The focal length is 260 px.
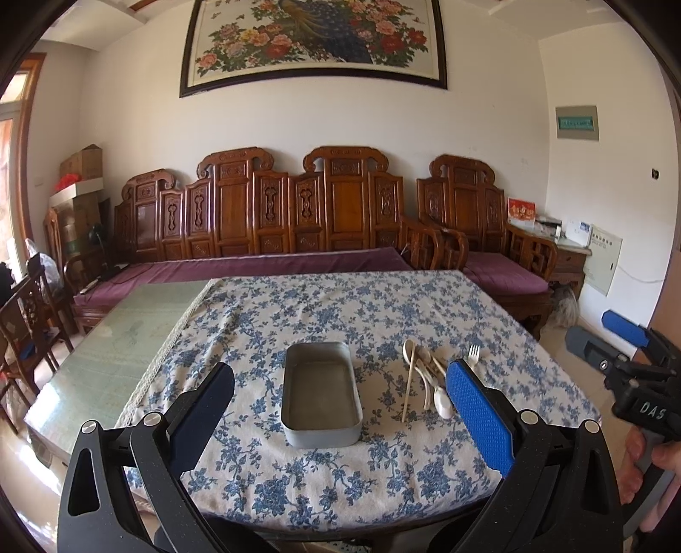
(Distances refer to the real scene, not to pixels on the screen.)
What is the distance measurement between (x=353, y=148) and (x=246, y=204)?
0.738 m

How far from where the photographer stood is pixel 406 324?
2.184 ft

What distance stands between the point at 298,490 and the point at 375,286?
68.5 centimetres

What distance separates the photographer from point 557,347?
1.228 m

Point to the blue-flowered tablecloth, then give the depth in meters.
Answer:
(341, 311), 0.728 meters

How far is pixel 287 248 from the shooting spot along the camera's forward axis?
1.556 m

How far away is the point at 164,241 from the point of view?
58.09 inches

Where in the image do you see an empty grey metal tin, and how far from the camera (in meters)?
[321,394], 0.457 meters

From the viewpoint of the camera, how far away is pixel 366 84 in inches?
50.49

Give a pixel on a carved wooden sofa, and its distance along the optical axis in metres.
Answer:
[298,226], 1.530 metres

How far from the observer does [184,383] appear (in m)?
0.450

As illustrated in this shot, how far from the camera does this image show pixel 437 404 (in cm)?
41.2

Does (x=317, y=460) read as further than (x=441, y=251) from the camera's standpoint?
No

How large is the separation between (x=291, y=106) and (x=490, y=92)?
1.454 meters

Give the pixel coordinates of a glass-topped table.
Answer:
(106, 353)

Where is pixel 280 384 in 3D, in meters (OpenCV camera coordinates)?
(-0.117, 0.184, 0.477)

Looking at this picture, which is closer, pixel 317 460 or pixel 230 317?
pixel 317 460

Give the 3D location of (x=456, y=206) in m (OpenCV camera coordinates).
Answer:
(0.772, -0.555, 1.558)

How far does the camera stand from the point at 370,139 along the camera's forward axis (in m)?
1.444

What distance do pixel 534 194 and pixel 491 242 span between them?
2.281 feet
